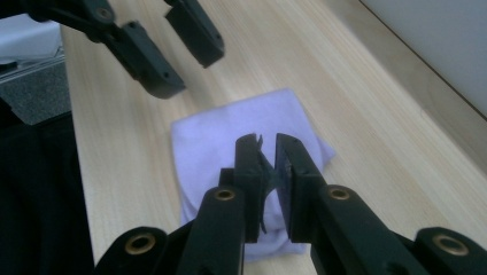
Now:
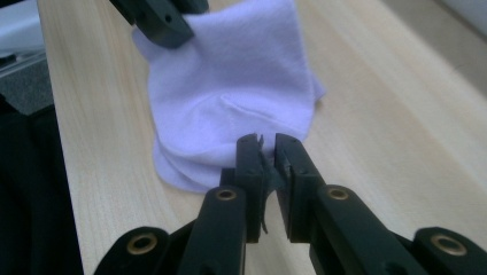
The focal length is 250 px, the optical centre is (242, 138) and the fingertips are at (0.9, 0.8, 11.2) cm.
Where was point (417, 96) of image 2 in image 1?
[391, 130]
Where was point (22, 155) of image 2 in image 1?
[32, 166]
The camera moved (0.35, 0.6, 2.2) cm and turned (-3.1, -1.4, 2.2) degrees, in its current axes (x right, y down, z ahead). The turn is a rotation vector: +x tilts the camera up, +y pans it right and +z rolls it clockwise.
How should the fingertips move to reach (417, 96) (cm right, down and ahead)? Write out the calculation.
Match in image 1: (391, 130)
Lens distortion: small
Without the rotation = (391, 130) rotated by (3.1, 1.4, -2.2) degrees = (399, 110)
Shift in x = 399 - 417 = -18 px
Pixels from centre = 399 - 242 = 157 px
Depth = (focal length · move right - pixels from centre · move ahead) / shift = (250 · 0.35 - 157 · 2.2) / (-18) = (87.5 - 345.4) / (-18) = -257.9 / (-18) = 14.3 cm
Right of the camera = (x - centre x) · depth / focal length = (417 - 242) · 14.3 / 250 = 10.0 cm
Down from the camera = (y - centre y) · depth / focal length = (96 - 138) · 14.3 / 250 = -2.4 cm
From the fingertips = (right, down, depth) - fingertips = (10.0, -2.4, 14.3) - (0.9, 0.8, 11.2) = (9.1, -3.2, 3.1) cm
Between the fingers? no
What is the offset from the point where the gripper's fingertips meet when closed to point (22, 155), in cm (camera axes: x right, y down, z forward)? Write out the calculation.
Match in image 1: (32, 166)
Lens distortion: small
Without the rotation = (32, 166) rotated by (3.1, 1.4, -2.2) degrees = (44, 160)
Shift in x = 44 - 22 = 22 px
Pixels from centre = 44 - 242 = -198 px
Depth = (focal length · move right - pixels from centre · move ahead) / shift = (250 · 0.35 - (-198) · 2.2) / 22 = (87.5 - (-435.6)) / 22 = 523.1 / 22 = 23.8 cm
Right of the camera ≈ -21.2 cm
Down from the camera ≈ 1.6 cm
From the fingertips = (right, down, depth) - fingertips = (-21.2, 1.6, 23.8) - (0.9, 0.8, 11.2) = (-22.1, 0.8, 12.6) cm
Between the fingers? no
